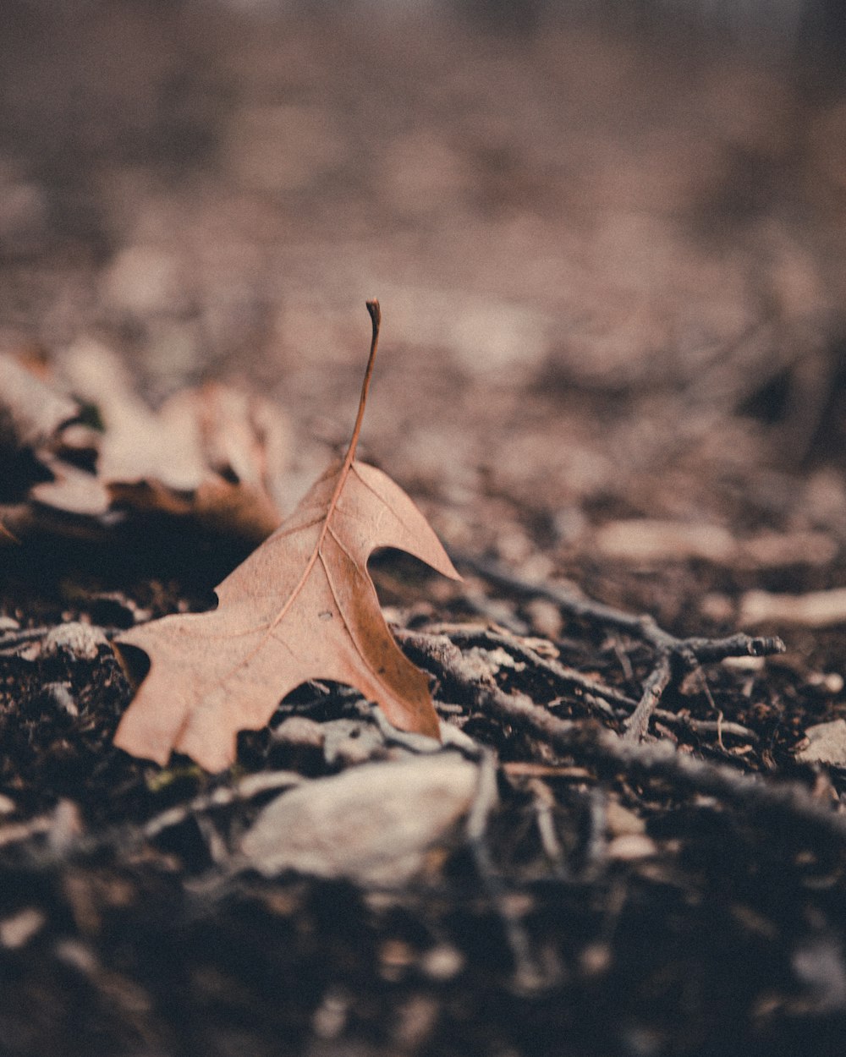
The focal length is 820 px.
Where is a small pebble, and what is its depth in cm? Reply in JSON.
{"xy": [73, 642], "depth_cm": 18.4}
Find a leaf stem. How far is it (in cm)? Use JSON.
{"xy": [364, 385], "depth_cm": 17.7}
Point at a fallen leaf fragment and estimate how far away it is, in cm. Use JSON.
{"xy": [287, 622], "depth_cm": 17.8}
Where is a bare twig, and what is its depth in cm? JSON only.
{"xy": [633, 627], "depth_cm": 21.8}
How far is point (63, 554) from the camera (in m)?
0.208
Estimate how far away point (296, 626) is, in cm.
17.7
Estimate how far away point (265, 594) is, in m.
0.183
